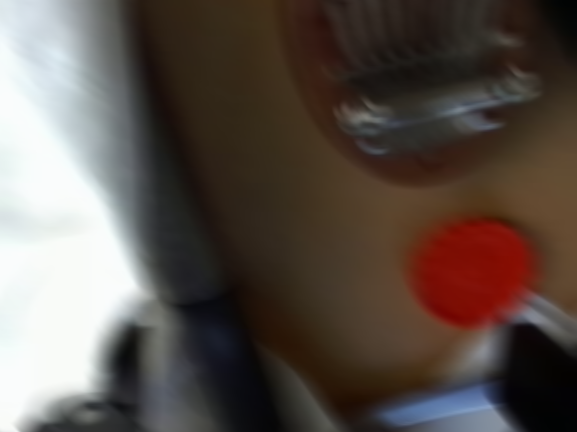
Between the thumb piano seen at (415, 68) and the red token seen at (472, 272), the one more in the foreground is the thumb piano.
